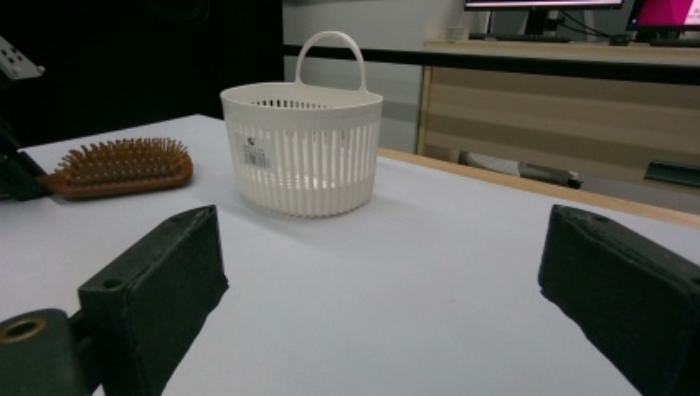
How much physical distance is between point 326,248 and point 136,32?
1446 millimetres

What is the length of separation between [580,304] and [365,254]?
20.1cm

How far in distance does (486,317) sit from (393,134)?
4.672 ft

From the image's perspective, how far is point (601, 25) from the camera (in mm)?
1423

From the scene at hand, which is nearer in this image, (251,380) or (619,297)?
(619,297)

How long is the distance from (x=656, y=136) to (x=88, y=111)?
1897 millimetres

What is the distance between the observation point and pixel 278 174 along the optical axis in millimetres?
308

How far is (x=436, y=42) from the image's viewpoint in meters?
1.344

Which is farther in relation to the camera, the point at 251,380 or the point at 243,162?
the point at 243,162

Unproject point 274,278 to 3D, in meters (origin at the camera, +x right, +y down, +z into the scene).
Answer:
(-0.052, 0.056, 0.250)

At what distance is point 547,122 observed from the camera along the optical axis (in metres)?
1.269

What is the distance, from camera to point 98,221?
1.036 feet

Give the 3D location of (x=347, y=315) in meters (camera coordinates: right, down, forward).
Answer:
(-0.001, 0.072, 0.218)

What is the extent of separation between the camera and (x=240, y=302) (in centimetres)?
22.8

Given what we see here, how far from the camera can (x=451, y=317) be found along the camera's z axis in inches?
8.60

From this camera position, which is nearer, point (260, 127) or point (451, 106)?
point (260, 127)

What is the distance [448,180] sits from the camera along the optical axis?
0.419 m
